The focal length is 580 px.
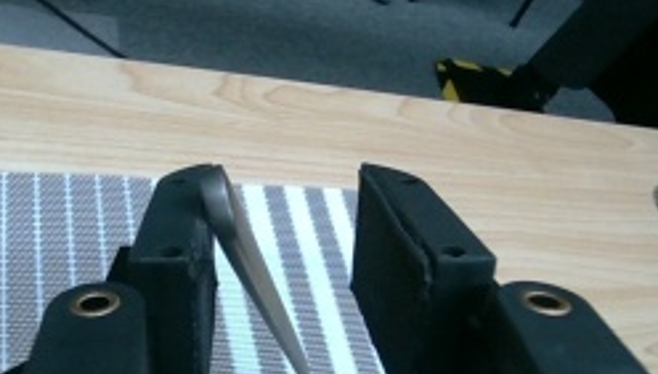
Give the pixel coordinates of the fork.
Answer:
(274,316)

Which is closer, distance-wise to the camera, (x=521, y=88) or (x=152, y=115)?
(x=152, y=115)

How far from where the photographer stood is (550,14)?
2.358 meters

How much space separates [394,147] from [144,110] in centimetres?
15.0

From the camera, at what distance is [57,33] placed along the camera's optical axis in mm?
1198

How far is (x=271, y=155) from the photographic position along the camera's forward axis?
0.305 meters

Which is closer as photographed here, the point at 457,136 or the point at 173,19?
the point at 457,136

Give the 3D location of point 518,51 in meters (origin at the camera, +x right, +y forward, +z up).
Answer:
(0.622, 2.063, 0.446)

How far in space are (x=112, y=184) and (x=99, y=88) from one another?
61 millimetres

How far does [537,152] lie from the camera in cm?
42.4

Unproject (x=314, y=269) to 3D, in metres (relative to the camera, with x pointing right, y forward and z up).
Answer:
(-0.007, 0.272, -0.039)

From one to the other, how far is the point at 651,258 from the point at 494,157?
0.125 meters

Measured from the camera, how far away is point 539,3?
2.375 meters

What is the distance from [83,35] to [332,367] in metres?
1.192

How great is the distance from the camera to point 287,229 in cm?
27.9

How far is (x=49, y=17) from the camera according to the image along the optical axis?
1215 millimetres

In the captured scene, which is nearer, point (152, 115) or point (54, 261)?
point (54, 261)

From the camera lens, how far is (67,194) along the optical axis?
23.5 cm
